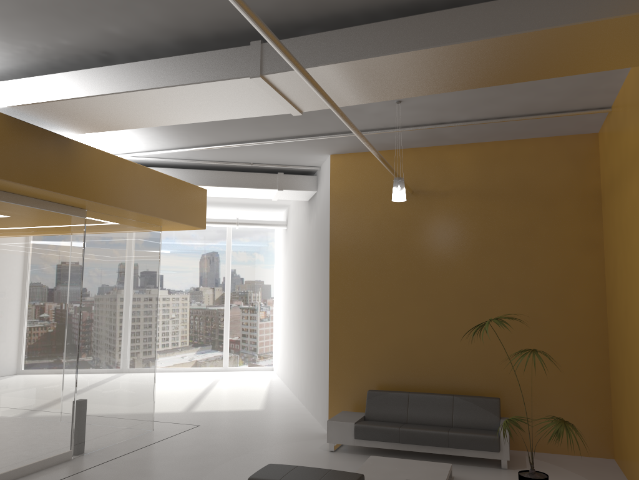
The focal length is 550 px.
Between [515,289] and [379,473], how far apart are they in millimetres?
3422

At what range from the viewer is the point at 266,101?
5450mm

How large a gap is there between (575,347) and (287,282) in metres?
7.62

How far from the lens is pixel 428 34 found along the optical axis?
4.36m

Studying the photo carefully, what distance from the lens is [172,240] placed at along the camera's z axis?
16476mm

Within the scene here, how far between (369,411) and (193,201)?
172 inches

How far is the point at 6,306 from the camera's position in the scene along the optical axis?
634 cm

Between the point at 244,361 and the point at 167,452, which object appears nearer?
the point at 167,452

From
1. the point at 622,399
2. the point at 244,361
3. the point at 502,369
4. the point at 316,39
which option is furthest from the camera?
the point at 244,361

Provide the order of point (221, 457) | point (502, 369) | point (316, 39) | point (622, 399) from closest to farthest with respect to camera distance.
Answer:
1. point (316, 39)
2. point (622, 399)
3. point (221, 457)
4. point (502, 369)

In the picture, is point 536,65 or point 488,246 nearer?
point 536,65

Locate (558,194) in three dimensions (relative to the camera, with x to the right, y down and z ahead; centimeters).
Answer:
(346, -66, 801)

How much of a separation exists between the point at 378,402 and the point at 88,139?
19.4ft

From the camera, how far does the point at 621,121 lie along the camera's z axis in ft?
20.8

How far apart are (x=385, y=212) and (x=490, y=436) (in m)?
3.61

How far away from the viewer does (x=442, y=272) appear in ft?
27.7

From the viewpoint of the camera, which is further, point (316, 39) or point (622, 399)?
point (622, 399)

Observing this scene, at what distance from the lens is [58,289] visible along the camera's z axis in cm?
708

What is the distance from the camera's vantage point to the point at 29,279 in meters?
6.65

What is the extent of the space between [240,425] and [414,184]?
4886 mm

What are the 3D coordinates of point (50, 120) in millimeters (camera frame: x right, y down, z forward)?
(-3005, -1334, 6175)

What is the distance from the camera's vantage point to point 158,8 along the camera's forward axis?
15.3ft

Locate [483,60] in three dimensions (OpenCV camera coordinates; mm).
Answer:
(1360, -1484, 4594)
